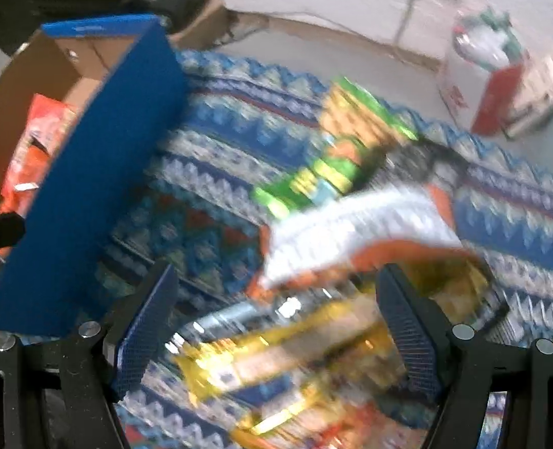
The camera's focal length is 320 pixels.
Give me the range from the camera to pixel <24, 310>. Use meters. No need to be exact.
0.19
Pixel <367, 347> and pixel <520, 154>: which one is nearer to the camera?
pixel <367, 347>
What's the camera depth reading for pixel <217, 1>? Use meters. No need to be exact.
0.80
Compute the depth of pixel <149, 78> in camera coordinates. Use meters. No need to be exact.
0.26
Of pixel <526, 112> and pixel <294, 92>, which one is farther from the camera?
pixel <526, 112>
